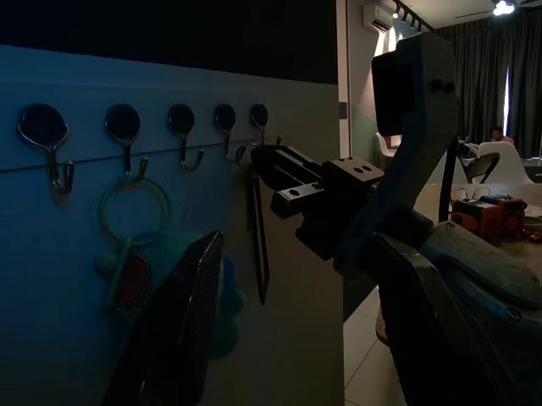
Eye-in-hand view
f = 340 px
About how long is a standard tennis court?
A standard tennis court is about 23.77 metres (78 feet) long.
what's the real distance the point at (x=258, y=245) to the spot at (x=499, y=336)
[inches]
7.1 in
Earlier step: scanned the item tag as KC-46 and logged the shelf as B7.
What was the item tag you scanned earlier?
KC-46
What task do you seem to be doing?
Hanging or removing an item on a hook
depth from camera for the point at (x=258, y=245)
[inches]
11.3 in
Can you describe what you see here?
In a dimly lit room, a dark robotic gripper is at the rightmost of five hooks on a pale panel, a teal ringed item hangs from another hook, and dark curtains and a white chair are in the background.
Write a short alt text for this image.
A robot arm reaches toward a row of hooks on a pale panel in a dim room.
